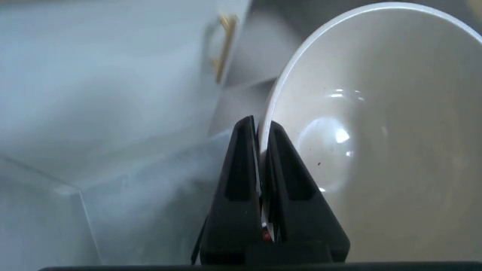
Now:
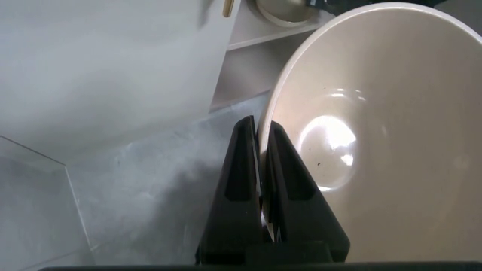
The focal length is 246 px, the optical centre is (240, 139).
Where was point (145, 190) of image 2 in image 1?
[150, 208]
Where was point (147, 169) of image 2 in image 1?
[152, 189]
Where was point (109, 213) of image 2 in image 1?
[117, 230]
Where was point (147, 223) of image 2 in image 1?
[151, 239]
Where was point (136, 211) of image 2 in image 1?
[142, 228]
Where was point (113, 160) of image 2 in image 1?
[120, 181]
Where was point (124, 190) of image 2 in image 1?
[130, 208]
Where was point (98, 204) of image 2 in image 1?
[107, 222]
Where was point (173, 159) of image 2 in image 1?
[175, 178]
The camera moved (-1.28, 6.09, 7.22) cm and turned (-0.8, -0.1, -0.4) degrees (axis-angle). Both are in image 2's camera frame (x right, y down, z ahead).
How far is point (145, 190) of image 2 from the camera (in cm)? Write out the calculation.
Match in image 1: (150, 208)
Lens distortion: small
With the camera's turn undone = (150, 208) rotated by (0.8, 0.1, 0.4) degrees = (150, 204)
Parallax in y = 204 - 190 = 14 px
Pixels from centre = 204 - 139 = 65 px
Depth = (focal length * move down - pixels from centre * move ahead) / parallax = (246 * 6.09 - 65 * 7.22) / 14 = (1498.14 - 469.3) / 14 = 1028.84 / 14 = 73.5 cm
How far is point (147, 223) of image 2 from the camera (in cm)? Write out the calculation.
Match in image 1: (151, 239)
Lens distortion: small
With the camera's turn undone = (151, 239) rotated by (0.8, 0.1, 0.4) degrees = (151, 234)
Parallax in y = 234 - 223 = 11 px
Pixels from centre = 234 - 139 = 95 px
Depth = (focal length * move down - pixels from centre * move ahead) / parallax = (246 * 6.09 - 95 * 7.22) / 11 = (1498.14 - 685.9) / 11 = 812.24 / 11 = 73.8 cm
